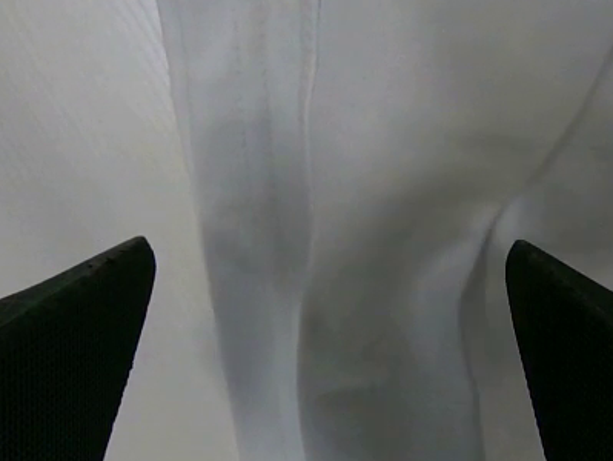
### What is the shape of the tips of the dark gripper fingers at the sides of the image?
Tapered, with rounded ends

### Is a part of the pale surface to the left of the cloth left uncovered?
Yes, it is.

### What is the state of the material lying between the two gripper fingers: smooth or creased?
The material is creased, with visible folds running along it.

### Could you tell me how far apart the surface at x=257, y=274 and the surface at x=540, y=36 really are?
Roughly 3.9 inches in a straight line.

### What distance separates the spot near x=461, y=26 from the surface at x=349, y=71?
Straight line: 1.1 inches.

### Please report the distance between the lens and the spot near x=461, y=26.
Roughly 5.1 inches.

